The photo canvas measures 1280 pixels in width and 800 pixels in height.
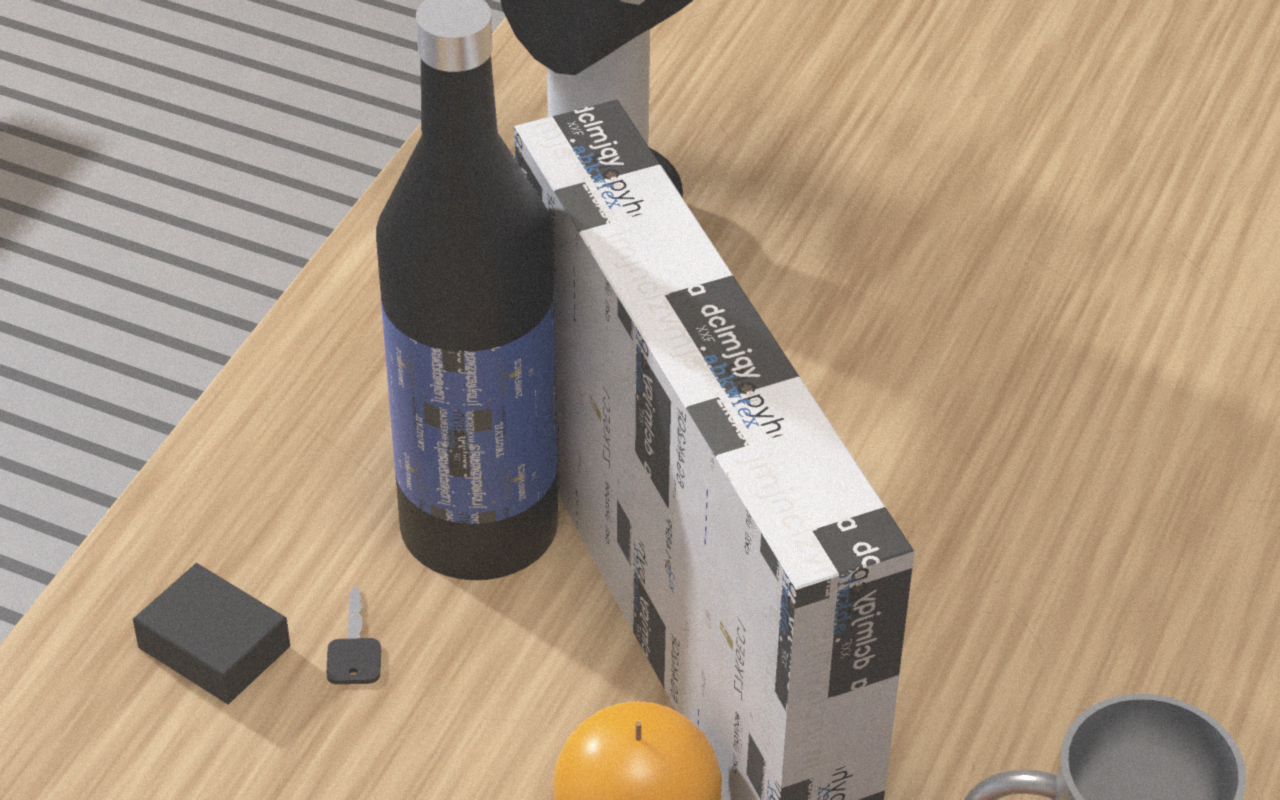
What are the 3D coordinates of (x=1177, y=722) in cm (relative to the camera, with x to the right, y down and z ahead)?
(21.9, 13.1, 109.7)

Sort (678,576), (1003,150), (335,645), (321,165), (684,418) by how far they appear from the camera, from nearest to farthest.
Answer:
1. (684,418)
2. (678,576)
3. (335,645)
4. (1003,150)
5. (321,165)

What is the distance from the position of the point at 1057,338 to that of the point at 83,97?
168.5 centimetres

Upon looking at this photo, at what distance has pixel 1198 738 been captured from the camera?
1.09 meters

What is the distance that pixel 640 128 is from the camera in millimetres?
1364

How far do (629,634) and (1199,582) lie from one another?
27.0 cm

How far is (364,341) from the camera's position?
137.4 cm

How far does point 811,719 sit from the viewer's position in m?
1.07

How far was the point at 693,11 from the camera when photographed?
1.57 metres

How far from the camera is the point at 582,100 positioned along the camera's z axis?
1.34 metres

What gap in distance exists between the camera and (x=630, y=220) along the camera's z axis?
45.12 inches

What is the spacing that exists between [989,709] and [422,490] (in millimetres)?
275

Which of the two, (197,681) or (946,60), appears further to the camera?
(946,60)

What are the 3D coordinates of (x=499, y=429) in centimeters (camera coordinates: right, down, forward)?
(-6.2, 1.3, 119.3)

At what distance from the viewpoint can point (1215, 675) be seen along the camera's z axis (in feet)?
4.02

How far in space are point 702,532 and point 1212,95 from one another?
0.57m

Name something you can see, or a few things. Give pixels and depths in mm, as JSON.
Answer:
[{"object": "block", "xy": [212, 633], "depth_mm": 1210}, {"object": "box", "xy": [714, 481], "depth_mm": 1061}]

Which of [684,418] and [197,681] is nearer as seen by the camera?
[684,418]
